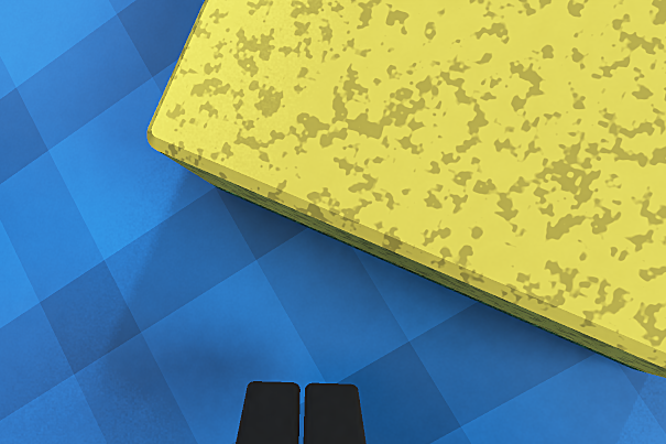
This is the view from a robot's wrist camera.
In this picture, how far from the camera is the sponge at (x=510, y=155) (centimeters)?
Approximately 8.8 cm.
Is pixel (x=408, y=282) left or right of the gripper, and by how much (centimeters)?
2.4 cm right, more or less.
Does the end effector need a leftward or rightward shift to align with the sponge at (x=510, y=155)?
Hmm, right.
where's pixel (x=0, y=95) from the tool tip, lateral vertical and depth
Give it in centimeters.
You'd move 8.6 cm left, 5.7 cm up and 6.8 cm forward.
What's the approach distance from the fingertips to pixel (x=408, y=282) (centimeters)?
2.7 cm along the approach axis.
